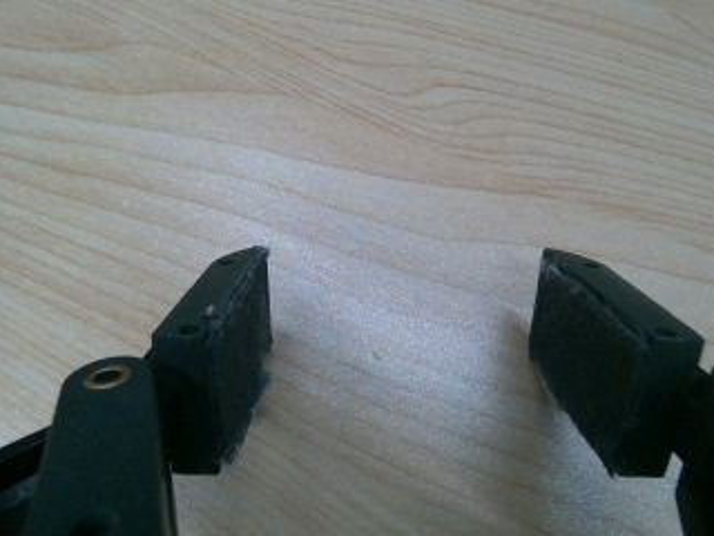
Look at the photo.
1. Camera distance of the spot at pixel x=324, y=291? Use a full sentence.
Looking through the camera, the spot at pixel x=324, y=291 is about 114 millimetres away.
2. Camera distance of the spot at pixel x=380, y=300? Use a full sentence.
The photo places the spot at pixel x=380, y=300 at a depth of 112 millimetres.
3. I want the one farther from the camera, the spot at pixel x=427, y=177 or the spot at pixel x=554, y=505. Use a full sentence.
For the spot at pixel x=427, y=177 versus the spot at pixel x=554, y=505, the deeper object is the spot at pixel x=427, y=177.
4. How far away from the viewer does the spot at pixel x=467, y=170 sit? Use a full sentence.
In this image, the depth of the spot at pixel x=467, y=170 is roughly 131 millimetres.
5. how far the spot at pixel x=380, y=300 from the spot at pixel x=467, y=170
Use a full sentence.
As the crow flies, the spot at pixel x=380, y=300 to the spot at pixel x=467, y=170 is 45 millimetres.
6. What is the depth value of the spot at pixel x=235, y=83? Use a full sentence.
The range from the camera to the spot at pixel x=235, y=83 is 148 millimetres.
